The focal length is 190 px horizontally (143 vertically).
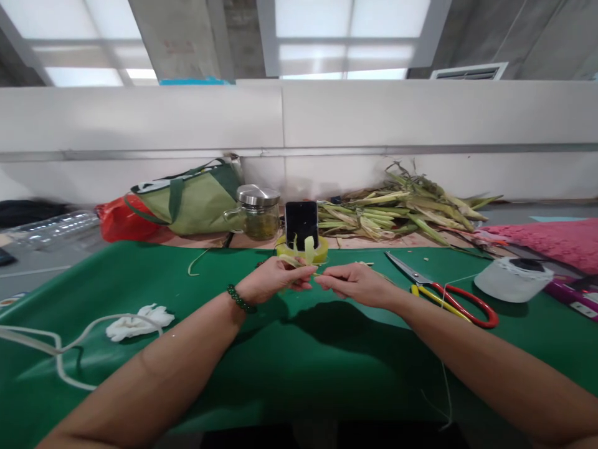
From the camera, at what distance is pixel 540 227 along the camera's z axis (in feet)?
1.765

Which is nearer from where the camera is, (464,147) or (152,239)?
(152,239)

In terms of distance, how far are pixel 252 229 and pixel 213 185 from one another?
0.178m

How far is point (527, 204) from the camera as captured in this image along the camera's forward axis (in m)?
0.884

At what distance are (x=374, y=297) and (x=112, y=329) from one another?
0.384 metres

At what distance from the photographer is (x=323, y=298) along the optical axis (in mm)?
347

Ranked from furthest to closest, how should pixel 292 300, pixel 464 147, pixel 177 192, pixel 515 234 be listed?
pixel 464 147 → pixel 515 234 → pixel 177 192 → pixel 292 300

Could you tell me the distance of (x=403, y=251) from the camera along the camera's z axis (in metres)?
0.500

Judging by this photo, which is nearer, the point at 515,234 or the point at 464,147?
the point at 515,234

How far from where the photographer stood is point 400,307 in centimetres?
24.9

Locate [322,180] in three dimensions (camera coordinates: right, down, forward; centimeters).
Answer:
(8.8, -21.8, 74.0)

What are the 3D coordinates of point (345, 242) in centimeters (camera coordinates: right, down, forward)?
(12.7, 6.4, 53.8)

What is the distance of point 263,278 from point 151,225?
566 millimetres

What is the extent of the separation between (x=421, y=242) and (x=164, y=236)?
29.76 inches

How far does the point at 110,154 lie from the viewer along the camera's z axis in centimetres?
57.8

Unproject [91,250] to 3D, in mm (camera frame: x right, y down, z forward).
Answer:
(-565, 95, 501)

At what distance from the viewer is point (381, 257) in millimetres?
471

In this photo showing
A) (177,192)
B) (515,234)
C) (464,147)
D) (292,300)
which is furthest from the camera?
(464,147)

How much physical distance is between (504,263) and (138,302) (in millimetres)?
653

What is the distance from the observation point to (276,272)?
0.276 metres

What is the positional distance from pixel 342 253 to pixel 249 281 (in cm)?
29.4

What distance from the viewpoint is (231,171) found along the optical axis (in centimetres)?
56.8

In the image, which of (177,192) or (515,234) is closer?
(177,192)
